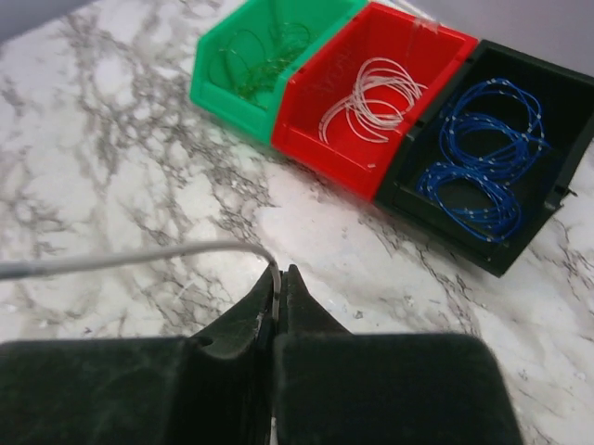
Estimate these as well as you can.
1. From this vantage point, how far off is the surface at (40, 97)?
About 0.488 metres from the camera.
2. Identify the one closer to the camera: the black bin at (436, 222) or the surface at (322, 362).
The surface at (322, 362) is closest.
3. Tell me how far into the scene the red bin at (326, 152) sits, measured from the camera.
Maybe 0.338 metres.
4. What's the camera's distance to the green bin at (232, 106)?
0.382 metres.
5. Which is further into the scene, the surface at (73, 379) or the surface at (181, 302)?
It's the surface at (181, 302).
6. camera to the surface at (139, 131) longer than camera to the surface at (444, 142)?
Yes
